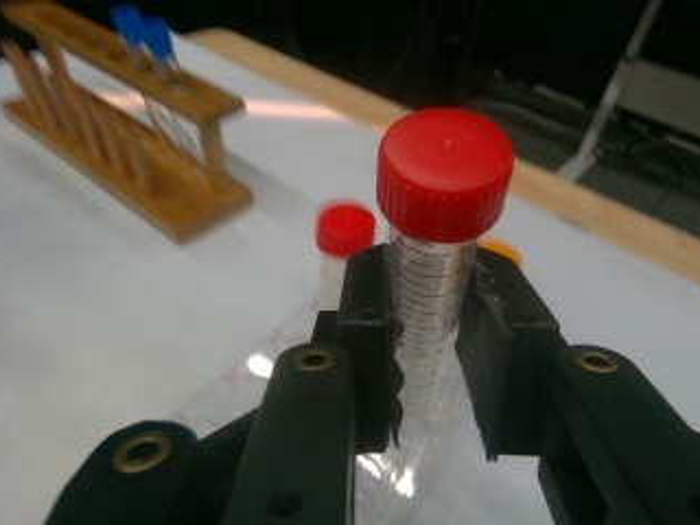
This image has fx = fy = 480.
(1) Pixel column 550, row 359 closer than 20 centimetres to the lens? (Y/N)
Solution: Y
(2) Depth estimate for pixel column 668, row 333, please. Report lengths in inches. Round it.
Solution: 12 inches or so.
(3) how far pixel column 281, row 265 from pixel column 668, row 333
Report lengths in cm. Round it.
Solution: 26 centimetres
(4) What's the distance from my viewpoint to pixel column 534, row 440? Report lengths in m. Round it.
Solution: 0.08 metres.
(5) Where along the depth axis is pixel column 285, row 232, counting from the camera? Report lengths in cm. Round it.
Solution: Roughly 35 centimetres.
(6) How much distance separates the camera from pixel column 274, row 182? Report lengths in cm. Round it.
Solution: Depth: 39 centimetres.
